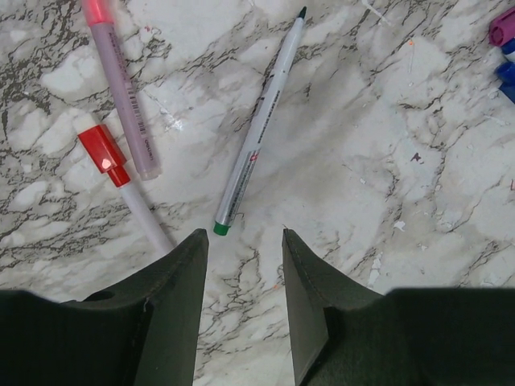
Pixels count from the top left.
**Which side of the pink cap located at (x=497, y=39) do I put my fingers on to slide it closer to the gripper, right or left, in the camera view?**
right

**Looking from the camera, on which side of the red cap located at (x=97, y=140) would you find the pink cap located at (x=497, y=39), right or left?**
right

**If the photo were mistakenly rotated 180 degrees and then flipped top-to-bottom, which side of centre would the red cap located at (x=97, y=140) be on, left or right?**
right

